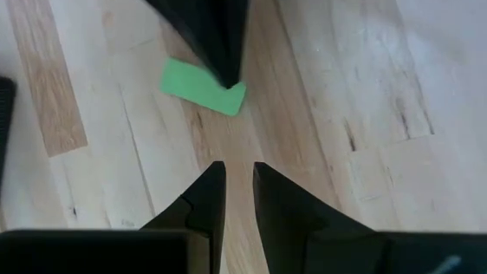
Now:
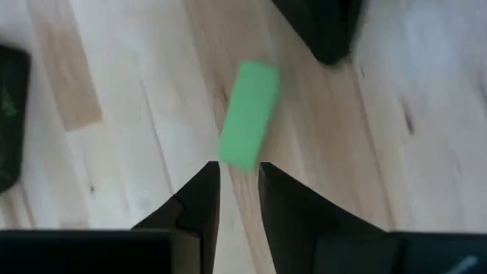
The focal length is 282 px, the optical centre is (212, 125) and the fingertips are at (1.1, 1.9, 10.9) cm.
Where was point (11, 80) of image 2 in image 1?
out of view
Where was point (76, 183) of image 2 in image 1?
[58, 206]
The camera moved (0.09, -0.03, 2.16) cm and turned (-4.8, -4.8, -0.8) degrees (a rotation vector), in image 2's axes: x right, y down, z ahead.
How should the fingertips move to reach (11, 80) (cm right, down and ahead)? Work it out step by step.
Same point in image 1: out of view, so can't triangulate
Depth ≈ 22.0 cm
Right of the camera ≈ -15.9 cm
Down from the camera ≈ -3.6 cm
Offset = (right, down, depth) - fingertips = (-15.9, -3.6, 22.0) - (1.1, 1.9, 10.9) = (-17.0, -5.5, 11.1) cm
Between the fingers? no
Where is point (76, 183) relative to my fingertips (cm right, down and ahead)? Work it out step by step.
Same point in image 1: (58, 206)
Lens distortion: small
Without the rotation = (58, 206) rotated by (4.8, 4.8, 0.8) degrees = (89, 176)
Shift in x = 89 - 76 = 13 px
Pixels from centre = 89 - 212 = -123 px
Depth = (focal length × move right - pixels from centre × move ahead) / shift = (282 × 0.09 - (-123) × 2.16) / 13 = (25.38 - (-265.68)) / 13 = 291.06 / 13 = 22.4 cm
Right of the camera = (x - centre x) × depth / focal length = (76 - 212) × 22.4 / 282 = -10.8 cm
Down from the camera = (y - centre y) × depth / focal length = (183 - 125) × 22.4 / 282 = 4.6 cm
Offset = (right, down, depth) - fingertips = (-10.8, 4.6, 22.4) - (1.1, 1.9, 10.9) = (-11.9, 2.7, 11.5) cm
Between the fingers? no
